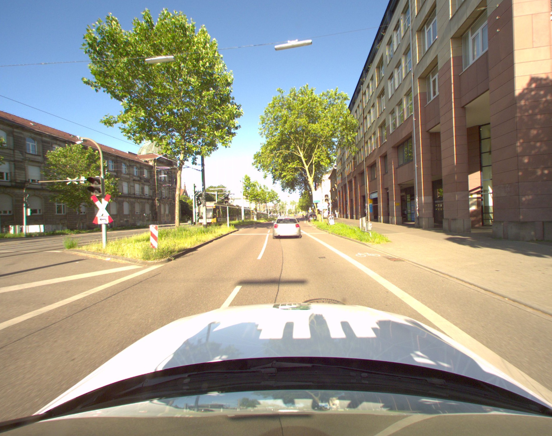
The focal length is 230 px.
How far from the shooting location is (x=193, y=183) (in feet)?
141

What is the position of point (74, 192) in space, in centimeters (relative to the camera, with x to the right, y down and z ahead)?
(-2919, -366, 3593)

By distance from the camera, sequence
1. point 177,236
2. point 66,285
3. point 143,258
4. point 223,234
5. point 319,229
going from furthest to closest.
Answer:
point 319,229 > point 223,234 > point 177,236 > point 143,258 > point 66,285

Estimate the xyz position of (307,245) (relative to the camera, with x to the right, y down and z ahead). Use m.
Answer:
(1.58, 1.32, 11.37)

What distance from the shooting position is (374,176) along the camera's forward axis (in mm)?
30387

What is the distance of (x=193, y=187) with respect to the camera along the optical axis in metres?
42.8

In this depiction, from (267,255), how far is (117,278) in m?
4.65

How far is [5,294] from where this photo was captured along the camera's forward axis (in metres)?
5.16

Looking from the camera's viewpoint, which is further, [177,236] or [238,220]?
[238,220]

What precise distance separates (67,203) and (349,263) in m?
51.1

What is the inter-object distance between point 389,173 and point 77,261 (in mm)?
24860

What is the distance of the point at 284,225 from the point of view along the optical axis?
13.8 meters

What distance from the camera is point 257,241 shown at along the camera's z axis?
44.2ft

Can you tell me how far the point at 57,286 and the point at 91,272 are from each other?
1.38 meters

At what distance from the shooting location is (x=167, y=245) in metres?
9.66

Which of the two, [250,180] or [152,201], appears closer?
[250,180]

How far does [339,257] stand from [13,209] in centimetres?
4698

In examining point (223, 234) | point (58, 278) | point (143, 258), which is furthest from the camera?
point (223, 234)

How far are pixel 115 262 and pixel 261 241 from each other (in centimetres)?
704

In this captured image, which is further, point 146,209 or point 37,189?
point 146,209

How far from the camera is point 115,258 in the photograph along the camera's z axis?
342 inches

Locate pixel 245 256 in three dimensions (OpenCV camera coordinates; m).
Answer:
(-1.09, 1.41, 8.79)

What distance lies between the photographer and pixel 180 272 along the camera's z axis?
652 centimetres
